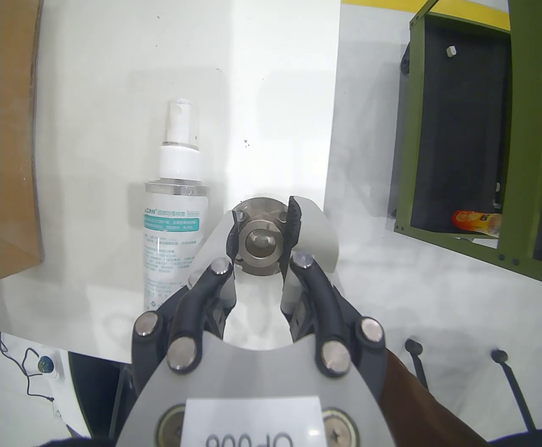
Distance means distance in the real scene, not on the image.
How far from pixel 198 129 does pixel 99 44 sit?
0.325ft

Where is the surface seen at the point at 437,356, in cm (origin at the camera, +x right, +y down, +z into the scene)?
(71.4, 59.0, 78.3)

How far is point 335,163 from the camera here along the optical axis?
0.72 meters

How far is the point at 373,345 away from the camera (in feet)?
0.21

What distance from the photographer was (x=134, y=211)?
148 millimetres

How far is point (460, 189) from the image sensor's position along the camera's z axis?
0.61m

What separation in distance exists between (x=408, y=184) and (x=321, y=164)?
1.974ft

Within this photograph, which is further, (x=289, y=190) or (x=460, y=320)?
(x=460, y=320)

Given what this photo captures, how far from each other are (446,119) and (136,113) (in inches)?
31.57

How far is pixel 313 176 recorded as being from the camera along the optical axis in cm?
13.8

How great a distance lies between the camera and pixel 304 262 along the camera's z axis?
0.09 m

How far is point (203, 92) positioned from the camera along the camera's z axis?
0.444ft

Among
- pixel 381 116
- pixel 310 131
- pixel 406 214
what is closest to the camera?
pixel 310 131

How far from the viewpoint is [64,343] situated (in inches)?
6.54

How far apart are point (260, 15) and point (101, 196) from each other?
0.558 feet

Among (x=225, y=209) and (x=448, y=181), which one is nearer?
(x=225, y=209)

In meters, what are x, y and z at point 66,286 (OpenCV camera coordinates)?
(-0.167, 0.059, 0.159)

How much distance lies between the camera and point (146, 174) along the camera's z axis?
144 mm

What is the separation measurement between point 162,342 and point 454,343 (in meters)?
1.19

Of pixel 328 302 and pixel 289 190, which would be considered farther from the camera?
pixel 289 190

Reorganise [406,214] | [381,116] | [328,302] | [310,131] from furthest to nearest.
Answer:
[381,116]
[406,214]
[310,131]
[328,302]

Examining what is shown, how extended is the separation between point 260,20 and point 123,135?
0.401 feet

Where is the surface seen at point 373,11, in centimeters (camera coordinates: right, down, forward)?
(38.7, -73.8, 66.8)
